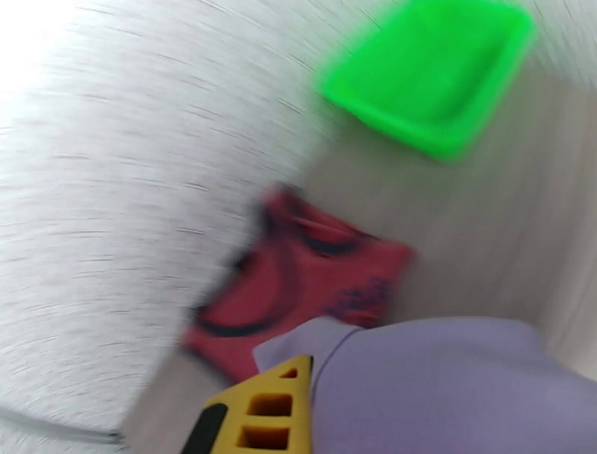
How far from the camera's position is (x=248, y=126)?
443mm

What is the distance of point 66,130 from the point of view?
26.3cm

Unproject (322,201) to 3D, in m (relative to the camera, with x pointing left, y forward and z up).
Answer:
(-0.022, 0.480, 0.030)

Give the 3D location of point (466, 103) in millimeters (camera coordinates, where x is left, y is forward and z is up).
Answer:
(-261, 440, 194)

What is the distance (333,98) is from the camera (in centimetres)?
44.7

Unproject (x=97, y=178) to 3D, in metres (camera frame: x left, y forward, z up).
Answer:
(0.262, 0.318, 0.052)

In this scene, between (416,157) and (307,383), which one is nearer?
(307,383)

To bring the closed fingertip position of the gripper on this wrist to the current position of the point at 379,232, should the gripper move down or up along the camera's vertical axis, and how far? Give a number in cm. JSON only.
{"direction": "up", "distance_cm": 3.3}

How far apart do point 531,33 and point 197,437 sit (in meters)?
0.67

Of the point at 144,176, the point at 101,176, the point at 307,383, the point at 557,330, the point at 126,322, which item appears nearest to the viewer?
the point at 307,383

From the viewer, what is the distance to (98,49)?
0.807 ft

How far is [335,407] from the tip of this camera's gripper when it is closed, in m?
0.03

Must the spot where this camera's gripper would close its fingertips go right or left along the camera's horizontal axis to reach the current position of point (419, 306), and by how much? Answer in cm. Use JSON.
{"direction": "right", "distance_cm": 13.1}

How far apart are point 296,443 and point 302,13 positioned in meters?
0.51

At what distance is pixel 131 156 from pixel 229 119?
5.84 inches

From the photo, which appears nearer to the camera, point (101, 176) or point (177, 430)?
point (101, 176)

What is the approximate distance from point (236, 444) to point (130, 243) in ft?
1.36

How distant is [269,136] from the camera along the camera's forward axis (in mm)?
477

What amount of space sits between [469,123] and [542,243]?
0.18 meters

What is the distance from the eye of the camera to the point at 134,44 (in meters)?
0.28

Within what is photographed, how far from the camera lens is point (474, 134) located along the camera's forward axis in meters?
0.42

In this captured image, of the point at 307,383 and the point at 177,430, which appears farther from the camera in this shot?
the point at 177,430

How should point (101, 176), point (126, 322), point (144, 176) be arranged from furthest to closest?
point (126, 322)
point (144, 176)
point (101, 176)

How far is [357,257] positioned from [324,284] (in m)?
0.05

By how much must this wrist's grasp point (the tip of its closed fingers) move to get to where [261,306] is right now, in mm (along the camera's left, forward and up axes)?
(68, 332, -70)

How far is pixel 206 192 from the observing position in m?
0.44

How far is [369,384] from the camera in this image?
70mm
